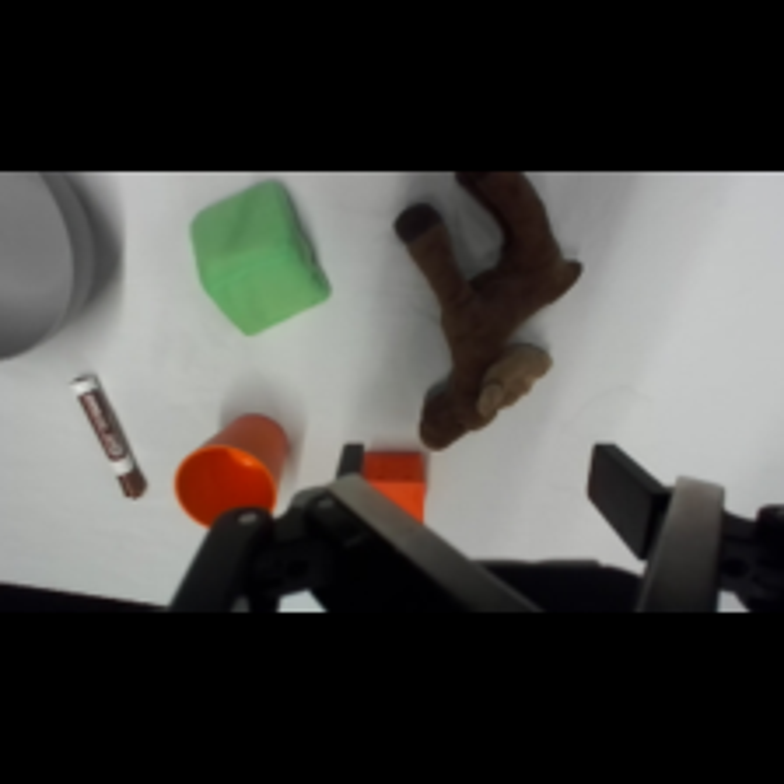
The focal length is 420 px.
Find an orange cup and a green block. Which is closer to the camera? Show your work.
Orange cup: pixel (232, 470), depth ≈ 38.3 cm
Green block: pixel (260, 257), depth ≈ 30.2 cm
Depths: 30.2 < 38.3
Closer to the camera: green block
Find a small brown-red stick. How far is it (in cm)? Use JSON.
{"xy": [110, 435], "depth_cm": 37.6}
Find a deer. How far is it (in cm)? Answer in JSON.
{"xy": [484, 302], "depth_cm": 30.7}
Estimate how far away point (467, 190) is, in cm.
31.9
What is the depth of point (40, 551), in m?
0.443
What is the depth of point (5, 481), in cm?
41.2
